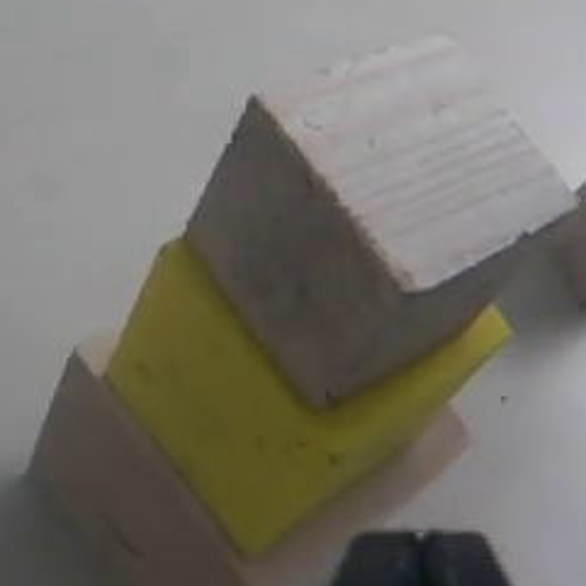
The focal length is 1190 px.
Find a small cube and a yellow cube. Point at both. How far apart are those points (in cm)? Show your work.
Small cube: at (378, 200), depth ≈ 21.8 cm
Yellow cube: at (263, 455), depth ≈ 26.1 cm
Gap in the image plane ≈ 5.8 cm
Depth gap = 26.1 - 21.8 = 4.3 cm
Distance = sqrt(gap in the image plane^2 + depth gap^2) = sqrt(5.8^2 + 4.3^2) = 7.2 cm
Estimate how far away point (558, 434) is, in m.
0.445
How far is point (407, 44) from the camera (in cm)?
24.1
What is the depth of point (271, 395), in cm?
24.9
